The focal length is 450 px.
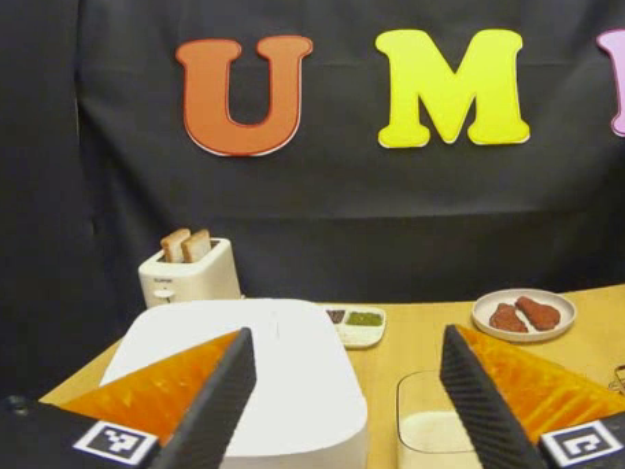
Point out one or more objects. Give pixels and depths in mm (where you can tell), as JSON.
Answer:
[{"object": "white rice cooker", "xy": [258, 397]}, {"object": "small dish", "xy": [359, 321], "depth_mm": 760}, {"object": "toaster", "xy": [189, 270], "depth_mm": 673}]

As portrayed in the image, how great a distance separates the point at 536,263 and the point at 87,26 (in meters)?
1.20

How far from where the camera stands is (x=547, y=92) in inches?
30.00

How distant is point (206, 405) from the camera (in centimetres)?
10.3

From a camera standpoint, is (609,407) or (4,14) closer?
(609,407)

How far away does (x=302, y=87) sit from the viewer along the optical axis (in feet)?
2.75

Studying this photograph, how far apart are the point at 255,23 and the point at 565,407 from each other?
0.93 meters

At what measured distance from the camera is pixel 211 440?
0.338 feet

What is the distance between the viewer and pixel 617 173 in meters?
0.78

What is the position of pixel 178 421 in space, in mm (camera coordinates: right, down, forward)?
(-33, 53, 94)

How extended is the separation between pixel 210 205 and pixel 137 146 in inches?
8.85

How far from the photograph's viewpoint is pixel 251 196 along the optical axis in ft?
2.98

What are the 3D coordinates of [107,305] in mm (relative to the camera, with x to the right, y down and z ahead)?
(-506, 223, 997)

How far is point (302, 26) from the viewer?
2.639ft

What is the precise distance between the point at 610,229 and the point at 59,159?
48.65 inches

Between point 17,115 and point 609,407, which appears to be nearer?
point 609,407

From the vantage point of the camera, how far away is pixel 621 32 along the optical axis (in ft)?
2.20

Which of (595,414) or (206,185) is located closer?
(595,414)
